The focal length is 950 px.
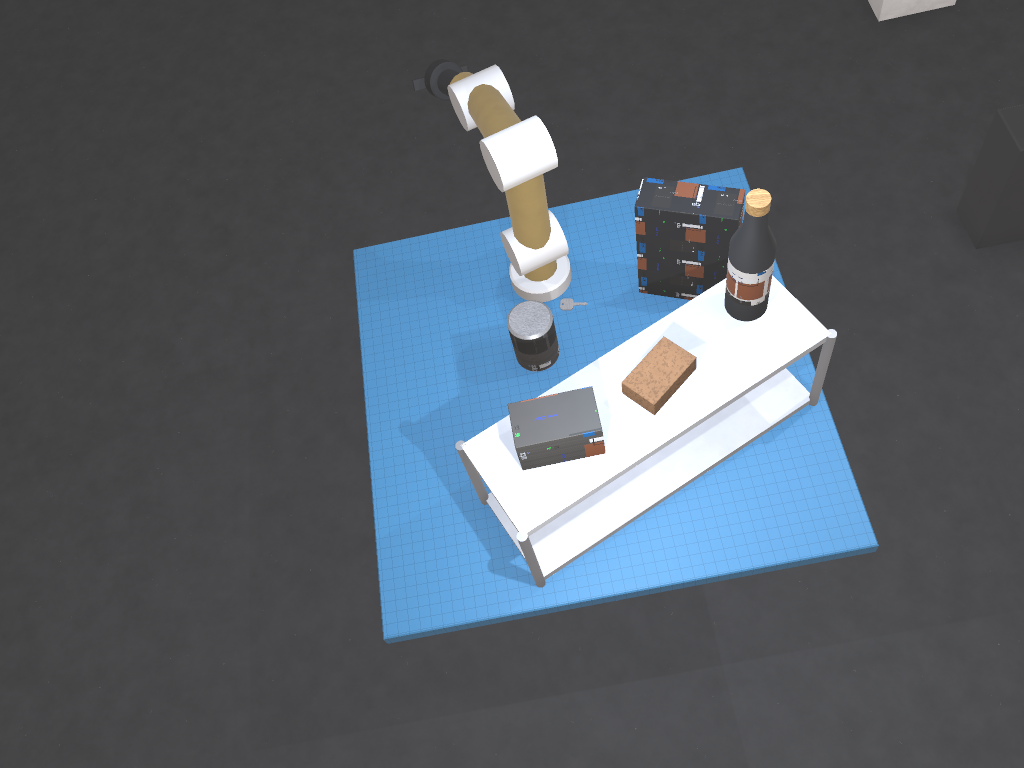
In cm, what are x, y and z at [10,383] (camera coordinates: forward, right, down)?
(258.8, -136.8, -0.1)

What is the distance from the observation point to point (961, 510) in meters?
2.040

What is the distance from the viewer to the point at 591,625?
203.7cm

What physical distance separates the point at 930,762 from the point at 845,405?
0.776 m

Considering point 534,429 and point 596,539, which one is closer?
point 534,429

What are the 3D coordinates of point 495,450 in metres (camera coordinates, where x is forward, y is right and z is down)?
(1.299, -0.023, 0.091)

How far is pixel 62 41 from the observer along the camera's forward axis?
3.280 meters

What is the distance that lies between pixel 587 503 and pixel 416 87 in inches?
33.01

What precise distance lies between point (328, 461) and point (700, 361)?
49.32 inches

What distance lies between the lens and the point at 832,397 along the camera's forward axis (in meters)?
2.212

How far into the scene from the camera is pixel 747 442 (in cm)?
145.5

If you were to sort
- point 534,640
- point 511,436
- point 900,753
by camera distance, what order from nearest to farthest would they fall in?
1. point 511,436
2. point 900,753
3. point 534,640

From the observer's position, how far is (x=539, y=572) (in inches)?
53.15

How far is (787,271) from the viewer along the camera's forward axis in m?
2.397

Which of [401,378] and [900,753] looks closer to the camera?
[401,378]

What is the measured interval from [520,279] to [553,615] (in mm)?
807

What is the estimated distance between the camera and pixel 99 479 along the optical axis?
7.865 feet
